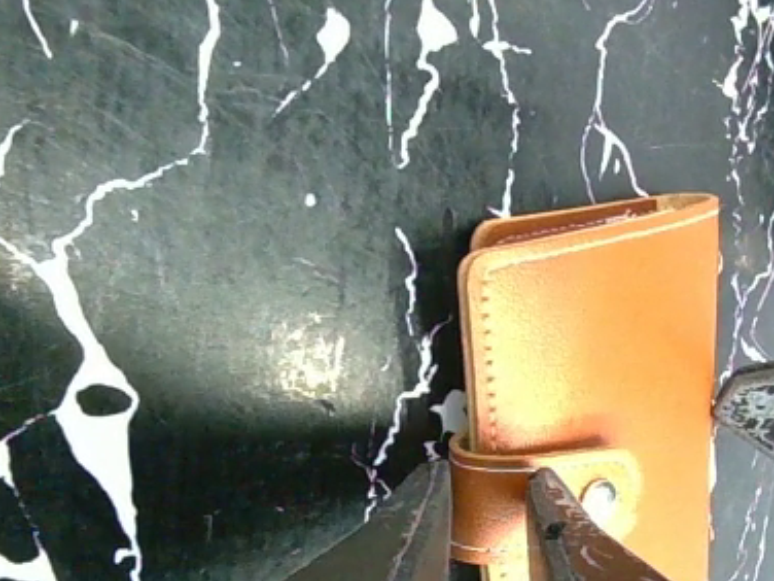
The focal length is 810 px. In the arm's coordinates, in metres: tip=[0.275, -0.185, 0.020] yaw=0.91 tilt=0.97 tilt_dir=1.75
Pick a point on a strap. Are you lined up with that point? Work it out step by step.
Strap: pixel (488, 483)
Where the gripper would land, going straight down: (484, 486)
Gap right in the picture ~ -0.001 m
Gap up in the picture ~ 0.001 m
Picture right, in the arm's axes = (cos(yaw), sin(yaw)) = (cos(0.91), sin(0.91)) = (0.614, 0.790)
Picture up, in the arm's axes = (-sin(yaw), cos(yaw)) = (-0.790, 0.614)
Move = gap right * picture right + gap up * picture up = -0.001 * (0.614, 0.790) + 0.001 * (-0.790, 0.614) = (-0.001, 0.000) m
Target = tip + move = (0.275, -0.185) + (-0.001, 0.000) = (0.274, -0.185) m
Distance to move = sqrt((-0.001)**2 + 0.000**2) = 0.001 m
Lined up (within 0.02 m)? 0.001 < 0.02, so yes
